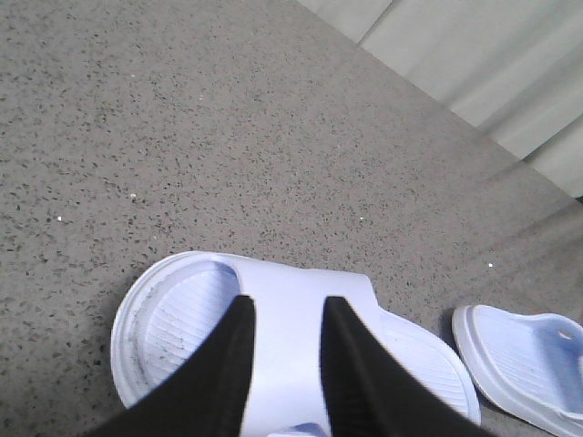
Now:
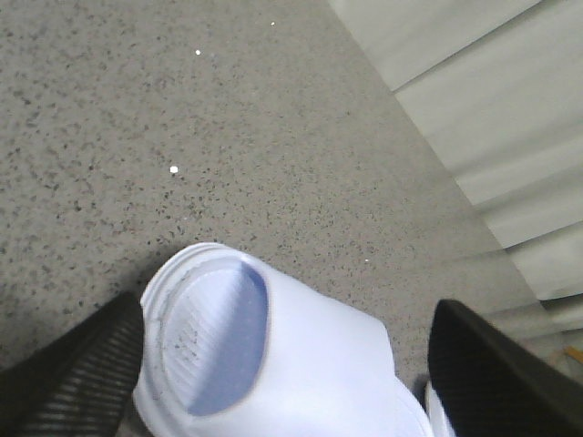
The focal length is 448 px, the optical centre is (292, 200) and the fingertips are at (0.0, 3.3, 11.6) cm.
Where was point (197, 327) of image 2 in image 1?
[181, 334]
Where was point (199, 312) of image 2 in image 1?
[180, 320]
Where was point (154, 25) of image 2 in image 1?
[81, 65]
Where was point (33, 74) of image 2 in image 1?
out of view
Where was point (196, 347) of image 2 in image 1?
[184, 352]
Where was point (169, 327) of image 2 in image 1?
[149, 342]
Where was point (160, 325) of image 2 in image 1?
[134, 344]
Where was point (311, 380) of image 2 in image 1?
[296, 350]
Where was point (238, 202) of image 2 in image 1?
[207, 205]
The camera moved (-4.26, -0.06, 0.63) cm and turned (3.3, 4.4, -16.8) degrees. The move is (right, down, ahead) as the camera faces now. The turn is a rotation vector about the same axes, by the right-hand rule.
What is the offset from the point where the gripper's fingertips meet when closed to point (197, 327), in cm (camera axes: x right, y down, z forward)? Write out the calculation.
In image 1: (181, 334)
Lens distortion: small
With the camera's turn undone = (181, 334) rotated by (-3.3, -4.4, 16.8) degrees = (102, 321)
Parallax in x = 102 - 197 = -95 px
Pixels from centre = 102 - 292 = -190 px
Depth = (focal length · move right - pixels from centre · move ahead) / parallax = (448 · (-4.26) - (-190) · 0.63) / (-95) = (-1908.48 - (-119.7)) / (-95) = -1788.78 / (-95) = 18.8 cm
Right of the camera = (x - centre x) · depth / focal length = (197 - 292) · 18.8 / 448 = -4.0 cm
Down from the camera = (y - centre y) · depth / focal length = (327 - 200) · 18.8 / 448 = 5.3 cm
From the fingertips = (right, down, depth) - fingertips = (-4.0, 5.3, 18.8) - (0.0, 3.3, 11.6) = (-4.0, 2.0, 7.2) cm
Is that point where the fingertips would close? no
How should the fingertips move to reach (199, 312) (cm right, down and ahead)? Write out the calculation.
In image 1: (180, 320)
Lens distortion: small
With the camera's turn undone = (180, 320) rotated by (-3.3, -4.4, 16.8) degrees = (106, 307)
Parallax in x = 106 - 199 = -93 px
Pixels from centre = 106 - 292 = -186 px
Depth = (focal length · move right - pixels from centre · move ahead) / parallax = (448 · (-4.26) - (-186) · 0.63) / (-93) = (-1908.48 - (-117.18)) / (-93) = -1791.3 / (-93) = 19.3 cm
Right of the camera = (x - centre x) · depth / focal length = (199 - 292) · 19.3 / 448 = -4.0 cm
Down from the camera = (y - centre y) · depth / focal length = (312 - 200) · 19.3 / 448 = 4.8 cm
From the fingertips = (right, down, depth) - fingertips = (-4.0, 4.8, 19.3) - (0.0, 3.3, 11.6) = (-4.0, 1.5, 7.7) cm
Is that point where the fingertips would close? no
